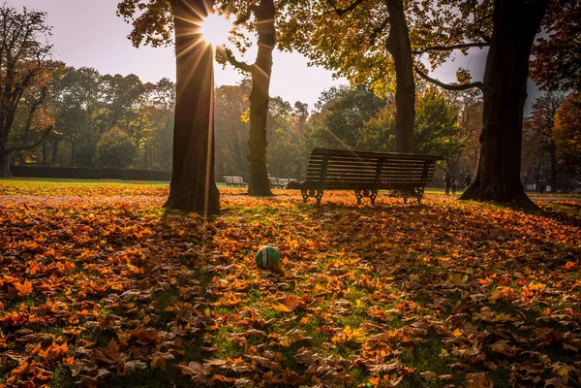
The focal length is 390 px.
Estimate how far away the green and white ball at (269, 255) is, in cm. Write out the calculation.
Opposite edges: (255, 257), (279, 257)
True size ≈ 31.6 cm
Size in the image = 279 − 255 = 24 px
Distance from the camera = focal length × true size ÷ size in the image = 390 × 31.6 ÷ 24 = 513.5 cm
